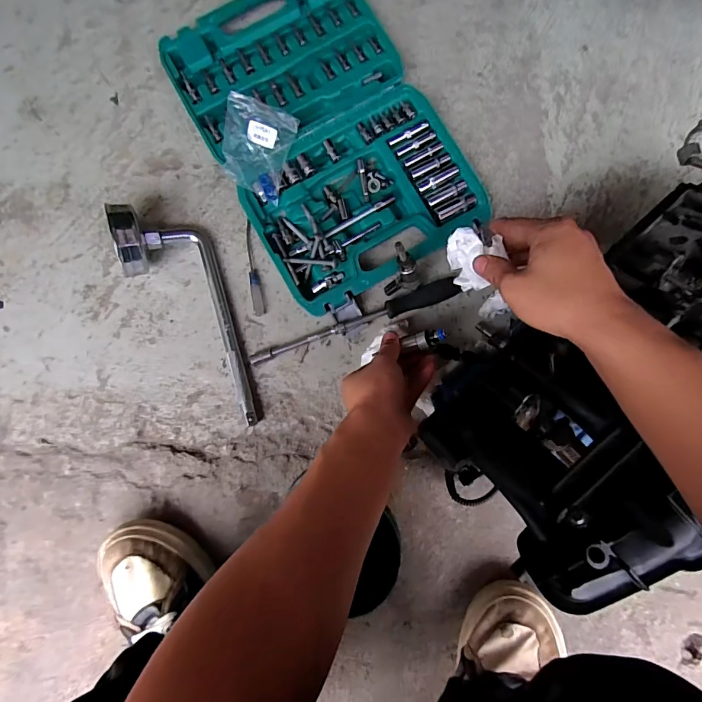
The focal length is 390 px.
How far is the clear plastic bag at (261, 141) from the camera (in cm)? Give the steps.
Edge pixels: (266, 104), (242, 186)
Actual span ≈ 9.6 cm
Span in the image = sqrt((266 - 242)^2 + (186 - 104)^2) = 85 px
Distance from the camera = focal length * actual span / span in the image = 390 * 9.6 / 85 = 44.0 cm
